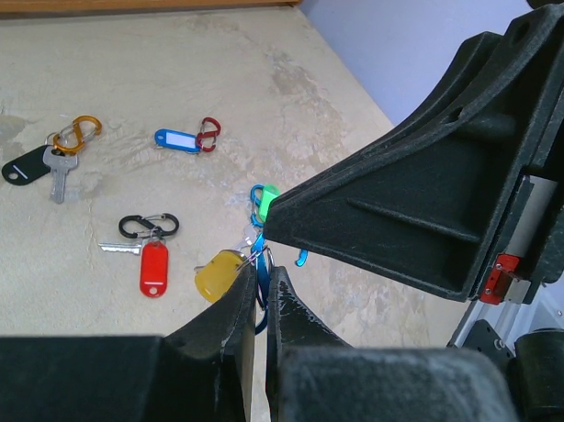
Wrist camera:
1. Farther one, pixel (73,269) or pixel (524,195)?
Pixel (73,269).
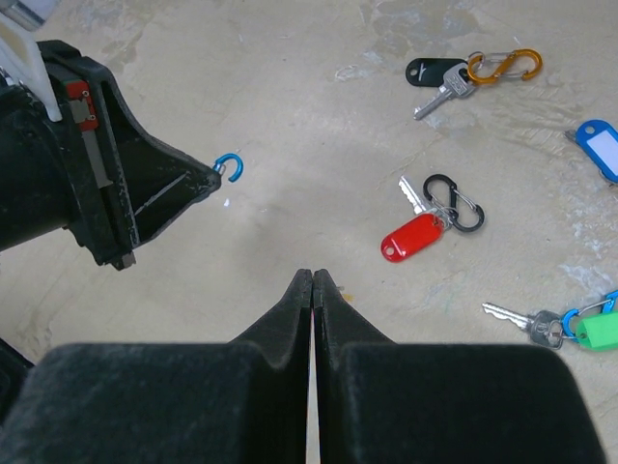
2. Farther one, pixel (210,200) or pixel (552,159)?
Pixel (210,200).
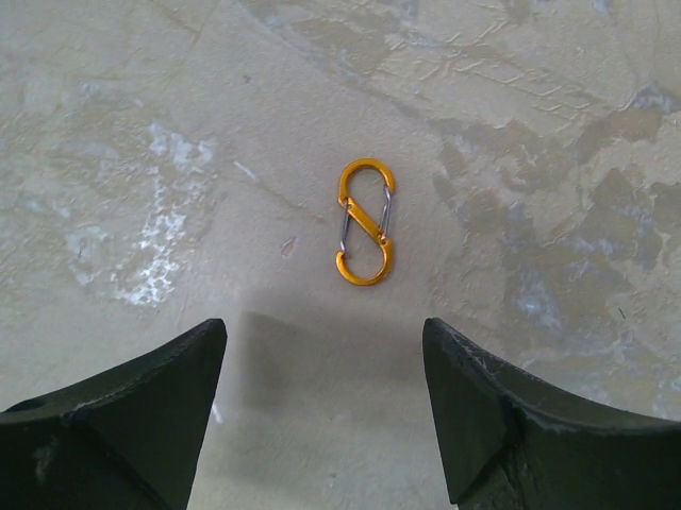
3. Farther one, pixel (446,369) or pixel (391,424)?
Pixel (391,424).
